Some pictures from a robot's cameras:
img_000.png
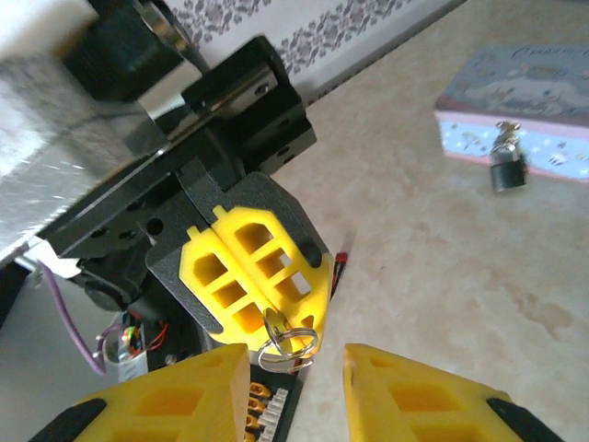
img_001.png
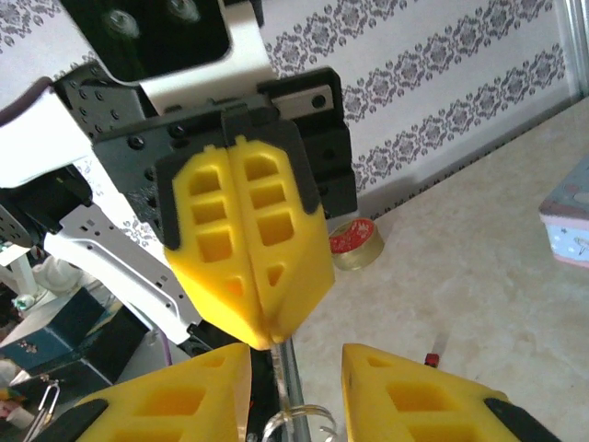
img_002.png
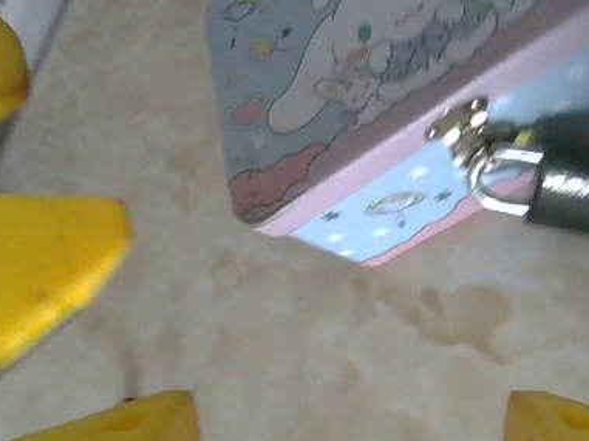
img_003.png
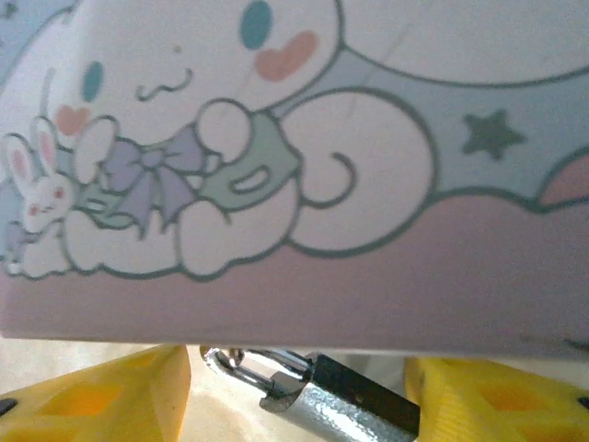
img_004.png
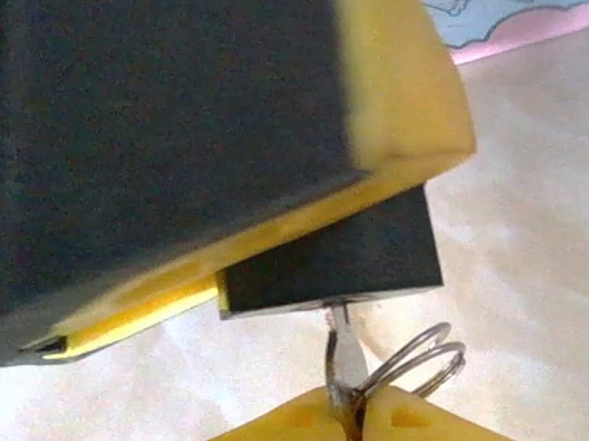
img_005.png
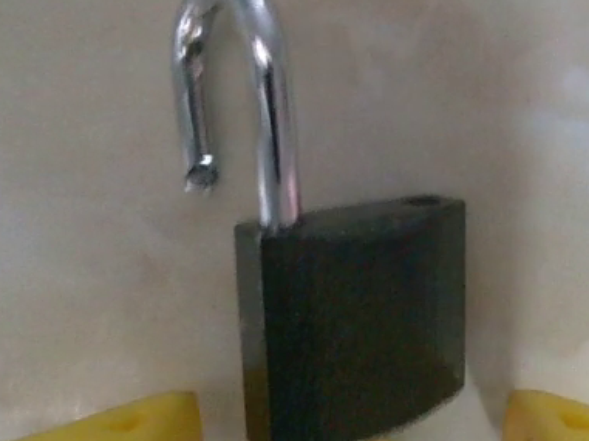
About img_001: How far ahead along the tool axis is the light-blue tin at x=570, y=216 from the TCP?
~27.6cm
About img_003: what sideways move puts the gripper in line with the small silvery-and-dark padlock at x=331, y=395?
0.8cm right
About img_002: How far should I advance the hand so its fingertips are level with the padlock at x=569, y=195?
~10.6cm
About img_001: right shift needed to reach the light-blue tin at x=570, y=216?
yes
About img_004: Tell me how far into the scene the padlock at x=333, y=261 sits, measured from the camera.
~8.1cm
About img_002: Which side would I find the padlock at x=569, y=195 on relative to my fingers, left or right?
right
